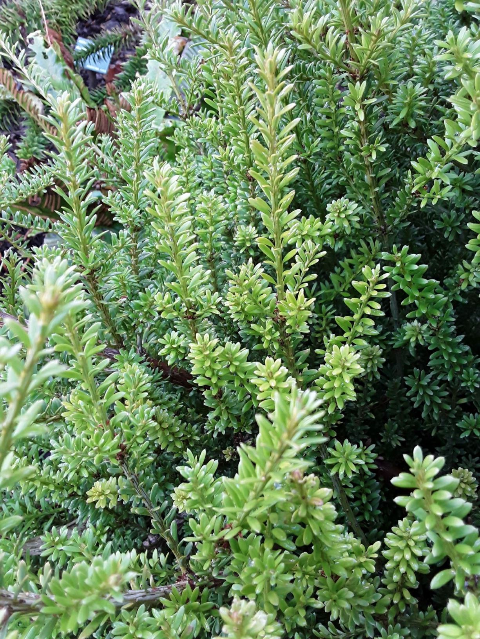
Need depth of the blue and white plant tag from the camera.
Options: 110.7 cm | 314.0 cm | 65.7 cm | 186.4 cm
110.7 cm
